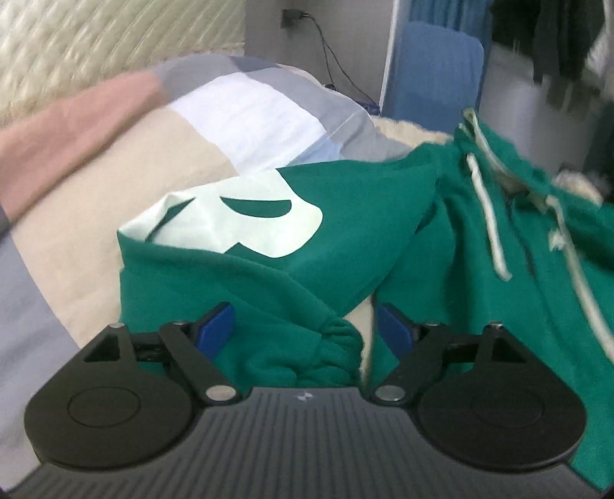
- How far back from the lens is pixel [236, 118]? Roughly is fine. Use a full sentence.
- In this image, the depth of pixel [236, 118] is roughly 0.37 m.
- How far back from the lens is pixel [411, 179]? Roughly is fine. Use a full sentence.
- In this image, the depth of pixel [411, 179] is roughly 0.27 m.
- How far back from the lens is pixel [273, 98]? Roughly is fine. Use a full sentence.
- In this image, the depth of pixel [273, 98] is roughly 0.42 m.
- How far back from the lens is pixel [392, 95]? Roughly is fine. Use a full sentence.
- In this image, the depth of pixel [392, 95] is roughly 1.14 m.
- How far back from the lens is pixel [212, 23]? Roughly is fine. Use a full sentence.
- In this image, the depth of pixel [212, 23] is roughly 0.62 m.
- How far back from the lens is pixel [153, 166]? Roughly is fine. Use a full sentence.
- In this image, the depth of pixel [153, 166] is roughly 0.28 m.
